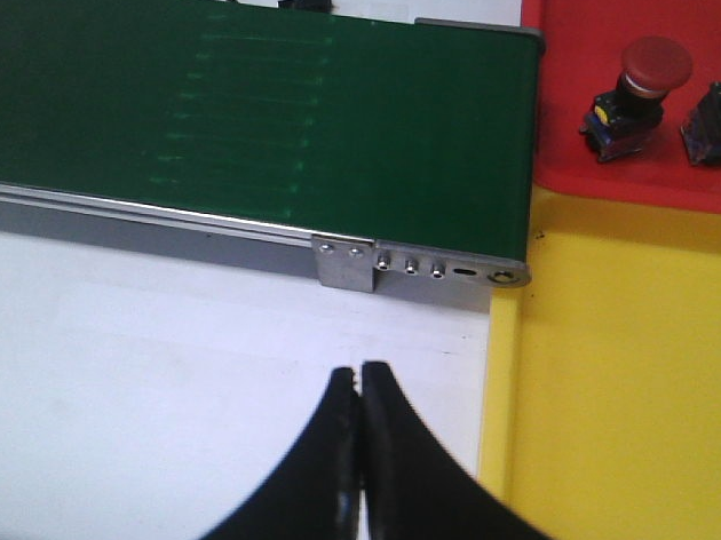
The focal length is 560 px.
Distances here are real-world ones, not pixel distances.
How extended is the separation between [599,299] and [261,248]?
0.690 ft

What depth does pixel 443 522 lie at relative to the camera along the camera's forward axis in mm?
64

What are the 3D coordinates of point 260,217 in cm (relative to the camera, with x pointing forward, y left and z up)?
(29.2, 5.2, 2.7)

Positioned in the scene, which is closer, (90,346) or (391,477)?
(391,477)

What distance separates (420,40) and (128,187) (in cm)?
18.8

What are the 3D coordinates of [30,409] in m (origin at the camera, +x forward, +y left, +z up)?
(0.328, 0.190, -0.080)

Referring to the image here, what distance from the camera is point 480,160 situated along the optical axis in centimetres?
30.2

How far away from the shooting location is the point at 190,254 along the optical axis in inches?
14.32

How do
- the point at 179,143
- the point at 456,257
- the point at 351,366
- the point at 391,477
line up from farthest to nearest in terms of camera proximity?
the point at 351,366, the point at 179,143, the point at 456,257, the point at 391,477

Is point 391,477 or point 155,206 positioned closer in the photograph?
point 391,477

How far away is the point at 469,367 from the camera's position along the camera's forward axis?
33.0cm

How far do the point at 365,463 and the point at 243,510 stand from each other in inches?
1.14

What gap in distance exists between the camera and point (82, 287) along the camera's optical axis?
35.6cm

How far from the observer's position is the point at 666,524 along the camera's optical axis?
0.294 meters

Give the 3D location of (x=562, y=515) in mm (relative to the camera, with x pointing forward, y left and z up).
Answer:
(297, -104, -126)

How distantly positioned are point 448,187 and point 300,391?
5.65 inches

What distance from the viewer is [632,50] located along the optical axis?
0.317 meters

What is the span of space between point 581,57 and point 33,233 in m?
0.401

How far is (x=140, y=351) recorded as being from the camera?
0.340m

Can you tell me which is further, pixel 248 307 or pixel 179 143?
pixel 248 307

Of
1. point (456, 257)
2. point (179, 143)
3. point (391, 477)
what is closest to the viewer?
point (391, 477)

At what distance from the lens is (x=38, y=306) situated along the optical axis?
35.3cm

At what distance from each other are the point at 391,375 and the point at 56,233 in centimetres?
33.9
